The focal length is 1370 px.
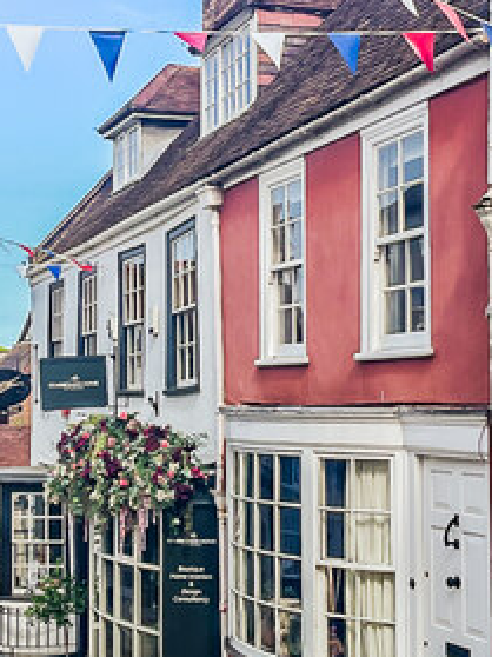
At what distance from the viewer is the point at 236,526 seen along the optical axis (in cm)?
1339

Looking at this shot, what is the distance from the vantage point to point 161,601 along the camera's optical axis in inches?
593

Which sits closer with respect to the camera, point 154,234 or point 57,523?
point 154,234

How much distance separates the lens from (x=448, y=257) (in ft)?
35.0

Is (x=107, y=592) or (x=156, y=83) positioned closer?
(x=107, y=592)

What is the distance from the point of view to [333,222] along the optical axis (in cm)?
1258

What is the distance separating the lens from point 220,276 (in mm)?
15441

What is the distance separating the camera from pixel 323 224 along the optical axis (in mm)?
12777

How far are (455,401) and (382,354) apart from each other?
117 cm

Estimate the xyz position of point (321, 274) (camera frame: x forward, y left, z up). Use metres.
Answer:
(12.84, -0.70, 0.51)

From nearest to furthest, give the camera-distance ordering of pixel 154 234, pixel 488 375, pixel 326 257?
pixel 488 375, pixel 326 257, pixel 154 234

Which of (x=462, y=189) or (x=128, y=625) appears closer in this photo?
(x=462, y=189)

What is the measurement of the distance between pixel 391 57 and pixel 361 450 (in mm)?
3448

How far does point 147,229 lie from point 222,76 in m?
2.28

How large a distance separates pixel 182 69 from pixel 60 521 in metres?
7.53

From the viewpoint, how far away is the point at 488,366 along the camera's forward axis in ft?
33.1

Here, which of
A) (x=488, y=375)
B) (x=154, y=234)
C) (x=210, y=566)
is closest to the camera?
(x=488, y=375)

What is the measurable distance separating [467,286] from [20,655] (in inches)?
459

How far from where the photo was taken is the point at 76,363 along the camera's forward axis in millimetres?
19981

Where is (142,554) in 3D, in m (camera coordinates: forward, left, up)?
(15.84, 1.19, -2.58)

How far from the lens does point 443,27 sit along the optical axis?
11.4m

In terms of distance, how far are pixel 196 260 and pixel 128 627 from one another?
4.35 m

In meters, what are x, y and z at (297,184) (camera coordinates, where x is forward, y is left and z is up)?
(13.43, -0.51, 1.41)
